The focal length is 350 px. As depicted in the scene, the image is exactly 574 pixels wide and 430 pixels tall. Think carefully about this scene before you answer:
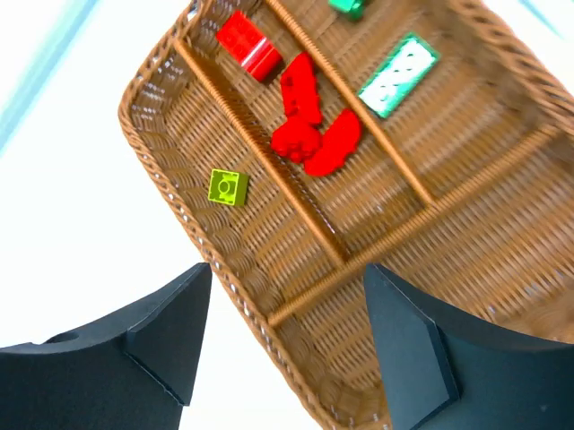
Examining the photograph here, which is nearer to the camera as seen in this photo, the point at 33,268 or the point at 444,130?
the point at 444,130

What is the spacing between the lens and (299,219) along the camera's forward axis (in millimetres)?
348

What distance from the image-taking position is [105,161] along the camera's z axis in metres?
0.445

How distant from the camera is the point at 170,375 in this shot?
99 mm

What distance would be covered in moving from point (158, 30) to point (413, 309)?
433 millimetres

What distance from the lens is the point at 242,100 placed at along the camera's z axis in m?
0.351

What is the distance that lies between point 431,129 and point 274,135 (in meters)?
0.135

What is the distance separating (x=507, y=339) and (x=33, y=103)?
61.8cm

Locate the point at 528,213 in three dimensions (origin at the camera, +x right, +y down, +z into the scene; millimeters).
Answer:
(186, -4, 276)

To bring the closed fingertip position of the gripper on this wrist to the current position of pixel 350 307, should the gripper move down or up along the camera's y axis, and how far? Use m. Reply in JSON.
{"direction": "down", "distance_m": 0.062}

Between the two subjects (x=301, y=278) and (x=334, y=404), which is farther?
(x=301, y=278)

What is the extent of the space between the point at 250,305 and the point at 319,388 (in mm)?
96

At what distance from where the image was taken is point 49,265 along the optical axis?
1.642ft

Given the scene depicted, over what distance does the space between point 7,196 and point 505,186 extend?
64.8 cm

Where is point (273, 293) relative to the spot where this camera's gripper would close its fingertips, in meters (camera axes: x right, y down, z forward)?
(-0.018, 0.052, 0.203)

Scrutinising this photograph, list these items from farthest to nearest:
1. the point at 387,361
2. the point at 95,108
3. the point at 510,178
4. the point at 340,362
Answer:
the point at 95,108 → the point at 340,362 → the point at 510,178 → the point at 387,361

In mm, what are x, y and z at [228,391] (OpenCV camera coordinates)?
(-76, 200, 406)

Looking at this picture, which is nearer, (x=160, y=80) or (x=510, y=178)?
(x=510, y=178)

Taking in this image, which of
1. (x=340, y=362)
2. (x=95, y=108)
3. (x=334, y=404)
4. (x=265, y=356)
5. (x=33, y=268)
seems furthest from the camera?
(x=33, y=268)

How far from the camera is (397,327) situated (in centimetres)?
10.5

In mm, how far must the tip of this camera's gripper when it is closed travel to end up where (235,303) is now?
185

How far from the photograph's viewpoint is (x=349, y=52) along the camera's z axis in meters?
0.316

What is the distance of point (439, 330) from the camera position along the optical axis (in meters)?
0.078

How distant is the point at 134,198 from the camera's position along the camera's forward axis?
432mm

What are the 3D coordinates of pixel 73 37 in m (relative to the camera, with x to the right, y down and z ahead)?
(-0.287, -0.237, 0.453)

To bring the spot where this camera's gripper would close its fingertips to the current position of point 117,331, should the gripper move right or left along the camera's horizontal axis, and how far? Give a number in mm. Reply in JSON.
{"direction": "left", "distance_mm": 36}

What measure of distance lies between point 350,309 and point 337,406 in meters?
0.085
